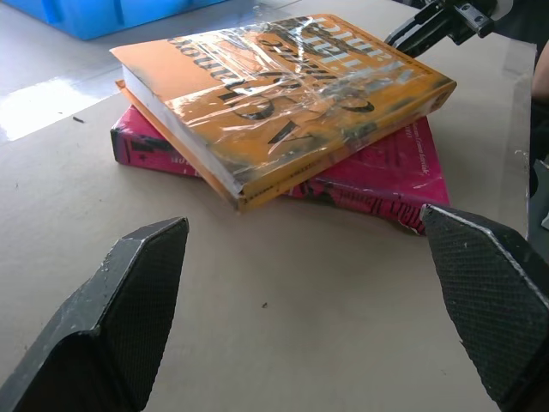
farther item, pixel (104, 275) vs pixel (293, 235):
Pixel (293, 235).
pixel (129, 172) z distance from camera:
20.6 cm.
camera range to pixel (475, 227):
7.7 cm.
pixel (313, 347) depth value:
14.7 cm.
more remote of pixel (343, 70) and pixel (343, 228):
Pixel (343, 70).
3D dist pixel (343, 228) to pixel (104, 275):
15.3 cm.
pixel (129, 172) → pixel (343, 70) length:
16.5 cm.
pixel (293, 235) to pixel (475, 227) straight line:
11.8 cm.
